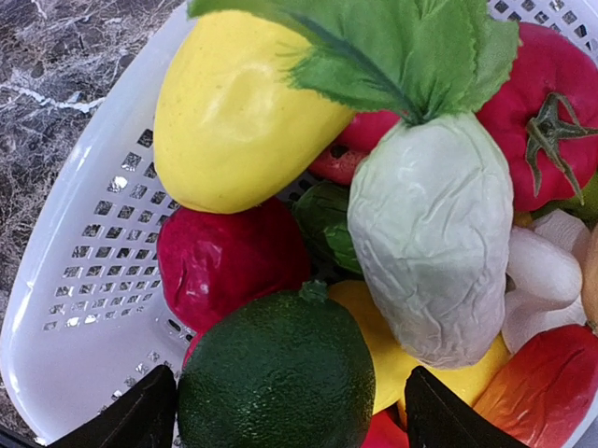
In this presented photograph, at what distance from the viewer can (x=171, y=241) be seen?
12.8cm

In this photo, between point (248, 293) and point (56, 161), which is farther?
point (56, 161)

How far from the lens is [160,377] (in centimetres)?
8.3

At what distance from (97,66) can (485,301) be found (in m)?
0.27

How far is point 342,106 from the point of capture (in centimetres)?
7.1

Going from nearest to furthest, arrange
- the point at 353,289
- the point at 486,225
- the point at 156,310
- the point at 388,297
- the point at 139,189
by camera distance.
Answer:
the point at 486,225
the point at 388,297
the point at 139,189
the point at 353,289
the point at 156,310

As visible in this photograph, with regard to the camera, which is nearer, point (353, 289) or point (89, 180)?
point (89, 180)

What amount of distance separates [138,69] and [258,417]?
0.11 metres

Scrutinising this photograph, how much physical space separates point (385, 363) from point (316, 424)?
0.226 ft

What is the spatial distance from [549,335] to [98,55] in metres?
0.33

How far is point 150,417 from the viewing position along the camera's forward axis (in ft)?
0.24

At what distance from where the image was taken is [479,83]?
0.168 feet

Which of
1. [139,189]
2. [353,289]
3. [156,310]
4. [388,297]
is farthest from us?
[156,310]

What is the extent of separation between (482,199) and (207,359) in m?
0.08

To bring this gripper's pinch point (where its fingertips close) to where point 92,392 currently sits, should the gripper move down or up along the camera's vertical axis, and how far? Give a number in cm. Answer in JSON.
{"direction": "down", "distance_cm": 3.3}

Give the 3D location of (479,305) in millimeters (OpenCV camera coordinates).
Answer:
(55, 24, 80)

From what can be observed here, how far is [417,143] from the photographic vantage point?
0.06 meters

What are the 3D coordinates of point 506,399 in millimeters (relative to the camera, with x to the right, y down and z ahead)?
(96, 77, 105)

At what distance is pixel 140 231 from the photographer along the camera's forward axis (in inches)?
5.31

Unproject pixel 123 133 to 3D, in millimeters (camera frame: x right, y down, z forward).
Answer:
(-55, -30, 93)

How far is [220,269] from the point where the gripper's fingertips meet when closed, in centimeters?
5.1

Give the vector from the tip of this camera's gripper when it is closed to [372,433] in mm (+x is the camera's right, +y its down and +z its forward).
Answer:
(43, 58, 47)

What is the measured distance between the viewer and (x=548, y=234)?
0.393 ft

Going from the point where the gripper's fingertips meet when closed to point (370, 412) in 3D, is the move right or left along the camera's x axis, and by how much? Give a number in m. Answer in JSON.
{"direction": "right", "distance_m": 0.024}

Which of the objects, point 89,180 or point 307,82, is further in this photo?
point 89,180

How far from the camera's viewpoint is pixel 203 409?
0.07 metres

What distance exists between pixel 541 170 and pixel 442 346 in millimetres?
72
